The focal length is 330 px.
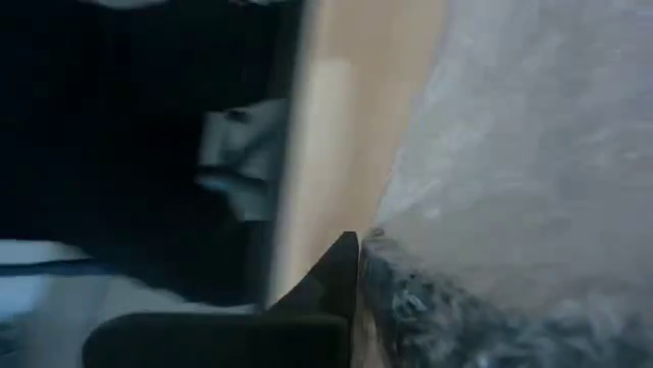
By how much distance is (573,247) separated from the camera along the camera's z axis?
0.395 ft

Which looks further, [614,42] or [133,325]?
[614,42]

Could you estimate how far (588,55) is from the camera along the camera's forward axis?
0.416 ft

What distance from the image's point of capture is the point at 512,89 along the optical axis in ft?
0.46

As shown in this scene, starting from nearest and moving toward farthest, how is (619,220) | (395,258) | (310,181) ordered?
1. (395,258)
2. (619,220)
3. (310,181)

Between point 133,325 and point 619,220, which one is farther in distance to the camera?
point 619,220

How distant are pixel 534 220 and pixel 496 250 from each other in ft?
0.06

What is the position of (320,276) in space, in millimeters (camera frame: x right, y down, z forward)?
(-1, 20, 71)

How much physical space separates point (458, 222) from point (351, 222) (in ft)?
0.16

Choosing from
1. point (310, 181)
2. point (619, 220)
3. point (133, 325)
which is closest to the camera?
point (133, 325)

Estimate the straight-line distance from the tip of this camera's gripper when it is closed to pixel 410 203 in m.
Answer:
0.05

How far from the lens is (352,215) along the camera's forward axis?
0.16 m

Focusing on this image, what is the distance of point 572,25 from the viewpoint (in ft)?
0.42

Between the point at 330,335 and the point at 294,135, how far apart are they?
16.6cm

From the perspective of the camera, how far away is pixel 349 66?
0.18m

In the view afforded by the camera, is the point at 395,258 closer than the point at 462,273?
Yes

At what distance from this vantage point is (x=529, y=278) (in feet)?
0.41

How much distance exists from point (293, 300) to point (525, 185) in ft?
0.38

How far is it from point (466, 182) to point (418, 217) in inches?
1.00

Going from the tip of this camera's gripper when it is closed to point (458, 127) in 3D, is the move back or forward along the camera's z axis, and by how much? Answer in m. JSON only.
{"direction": "forward", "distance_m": 0.039}

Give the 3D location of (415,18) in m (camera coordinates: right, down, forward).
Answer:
(0.044, -0.083, 0.163)

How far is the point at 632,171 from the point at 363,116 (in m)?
0.11

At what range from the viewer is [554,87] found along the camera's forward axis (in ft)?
0.43

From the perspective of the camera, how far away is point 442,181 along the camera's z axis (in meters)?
0.15

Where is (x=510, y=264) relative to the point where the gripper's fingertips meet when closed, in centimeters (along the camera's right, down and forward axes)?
(6.1, 1.2, 2.0)

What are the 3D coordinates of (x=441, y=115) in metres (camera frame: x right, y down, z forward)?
(0.053, -0.033, 0.152)

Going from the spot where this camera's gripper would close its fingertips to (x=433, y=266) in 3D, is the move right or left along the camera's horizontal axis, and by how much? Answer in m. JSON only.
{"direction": "right", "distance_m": 0.034}
